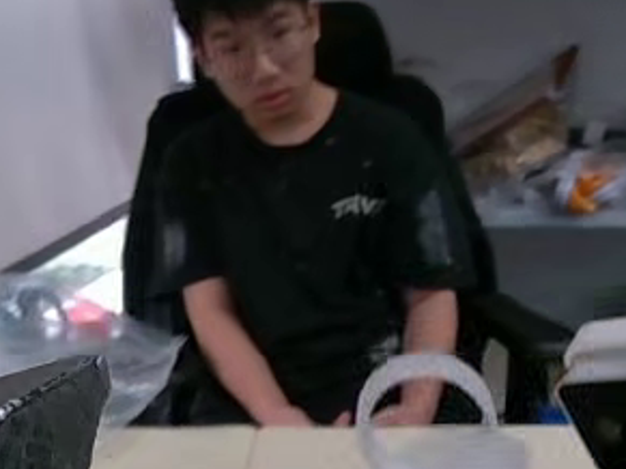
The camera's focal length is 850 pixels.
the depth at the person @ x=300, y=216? 110.4 cm.
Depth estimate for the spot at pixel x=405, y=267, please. 110.6 cm.
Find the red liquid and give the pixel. I don't see any red liquid in this image.
